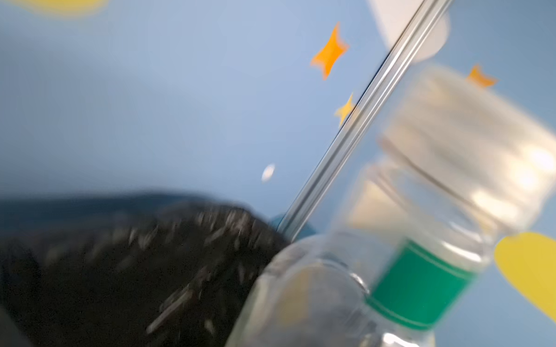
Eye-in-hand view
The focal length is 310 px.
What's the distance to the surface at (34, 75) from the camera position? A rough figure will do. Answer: 24 cm
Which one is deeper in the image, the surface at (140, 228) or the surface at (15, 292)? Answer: The surface at (140, 228)
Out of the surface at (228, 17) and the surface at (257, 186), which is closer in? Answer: The surface at (228, 17)
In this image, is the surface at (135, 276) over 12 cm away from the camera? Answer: Yes
